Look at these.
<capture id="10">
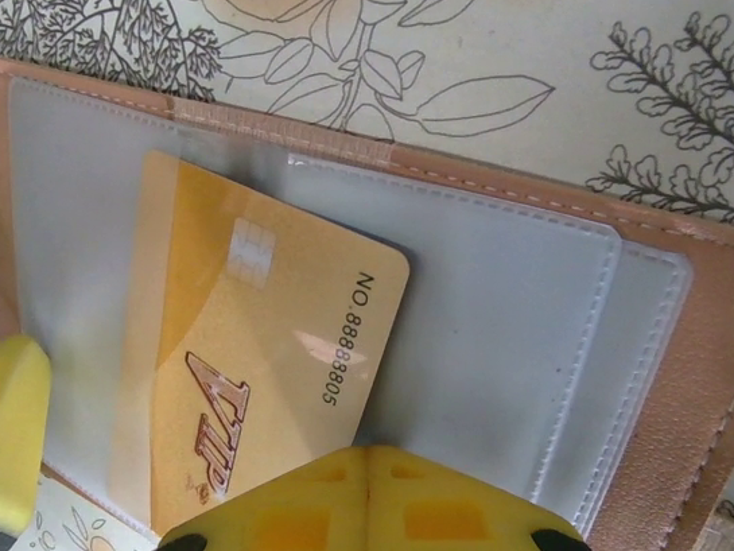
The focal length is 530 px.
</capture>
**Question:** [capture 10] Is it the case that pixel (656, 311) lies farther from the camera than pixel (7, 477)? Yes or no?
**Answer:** no

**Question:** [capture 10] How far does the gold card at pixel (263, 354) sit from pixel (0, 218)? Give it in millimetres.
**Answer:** 82 millimetres

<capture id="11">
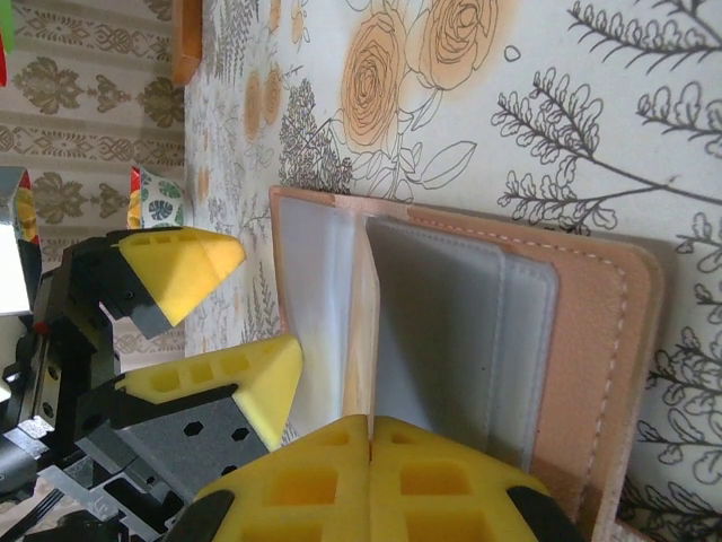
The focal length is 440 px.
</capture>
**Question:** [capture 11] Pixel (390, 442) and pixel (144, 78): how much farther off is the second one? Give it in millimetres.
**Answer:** 524 millimetres

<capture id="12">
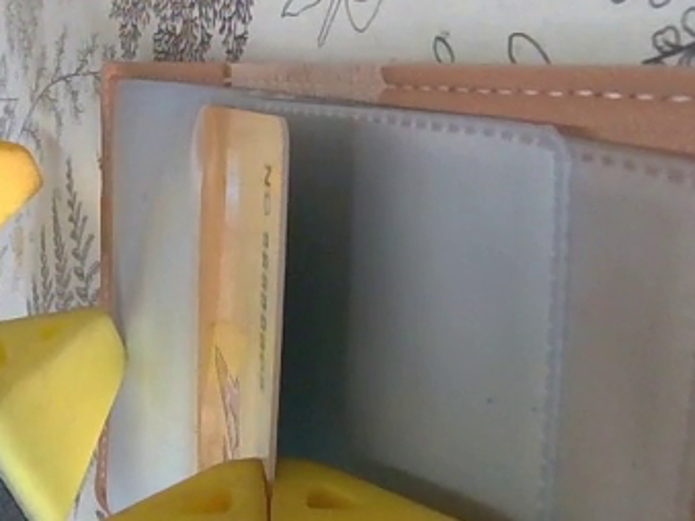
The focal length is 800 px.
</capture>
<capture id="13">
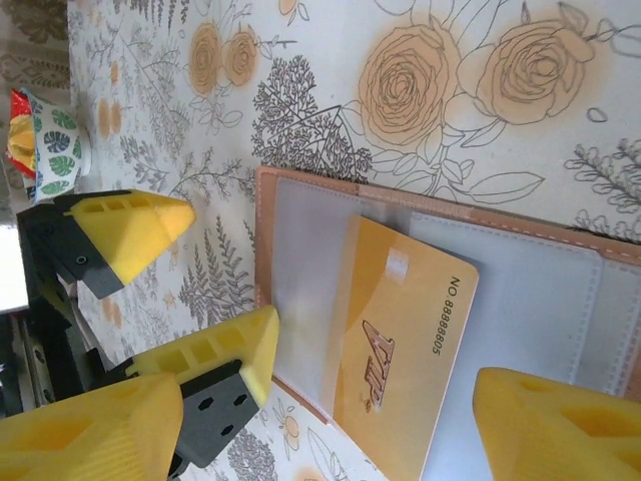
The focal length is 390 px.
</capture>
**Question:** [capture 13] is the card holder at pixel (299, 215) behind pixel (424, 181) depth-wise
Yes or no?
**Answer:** yes

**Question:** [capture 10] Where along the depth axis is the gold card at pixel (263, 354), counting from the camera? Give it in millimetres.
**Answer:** 102 millimetres

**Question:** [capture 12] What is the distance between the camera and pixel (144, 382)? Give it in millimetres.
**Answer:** 162 millimetres

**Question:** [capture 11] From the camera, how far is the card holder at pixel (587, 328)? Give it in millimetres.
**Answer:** 68 millimetres

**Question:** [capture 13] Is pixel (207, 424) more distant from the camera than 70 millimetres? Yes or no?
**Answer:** yes

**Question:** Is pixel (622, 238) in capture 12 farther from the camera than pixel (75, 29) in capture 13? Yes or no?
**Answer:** no

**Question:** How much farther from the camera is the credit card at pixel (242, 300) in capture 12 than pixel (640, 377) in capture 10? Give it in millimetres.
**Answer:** 34 millimetres

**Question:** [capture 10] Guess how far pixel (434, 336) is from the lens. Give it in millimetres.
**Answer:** 91 millimetres

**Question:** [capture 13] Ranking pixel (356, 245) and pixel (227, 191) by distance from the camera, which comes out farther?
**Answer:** pixel (227, 191)

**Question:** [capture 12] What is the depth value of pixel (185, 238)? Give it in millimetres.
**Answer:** 142 millimetres

